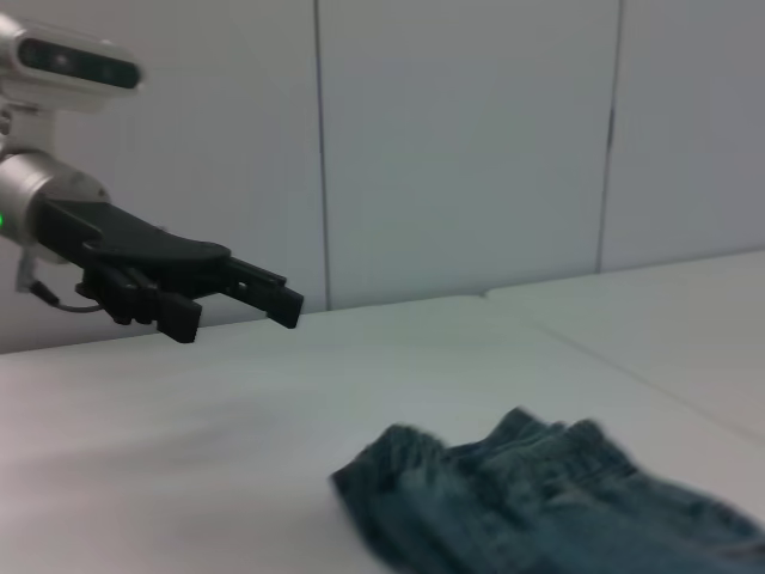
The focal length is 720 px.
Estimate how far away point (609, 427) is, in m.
0.55
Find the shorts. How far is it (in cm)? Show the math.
Position in the image: (550, 501)
Edges: (337, 490), (696, 490)
Size in the image = 696 − 337 = 359 px
Real size ≈ 22.0 cm
Depth = focal length × real size ÷ size in the image = 720 × 22.0 ÷ 359 = 44.1 cm
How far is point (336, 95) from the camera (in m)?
0.78
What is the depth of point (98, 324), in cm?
76.2
